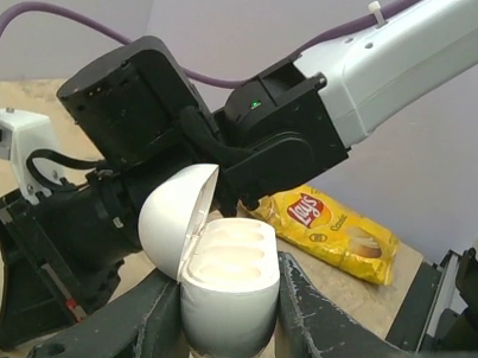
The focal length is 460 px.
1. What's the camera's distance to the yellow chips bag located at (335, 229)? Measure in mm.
Maybe 658mm.
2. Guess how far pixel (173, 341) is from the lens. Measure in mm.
Maybe 100mm.
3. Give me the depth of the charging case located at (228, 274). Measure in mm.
Somewhere near 108mm.
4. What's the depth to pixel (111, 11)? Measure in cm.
The camera is 89.0cm from pixel (111, 11).
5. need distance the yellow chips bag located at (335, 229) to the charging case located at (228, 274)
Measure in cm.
I get 57.0cm.
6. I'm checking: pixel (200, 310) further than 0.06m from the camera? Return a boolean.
true
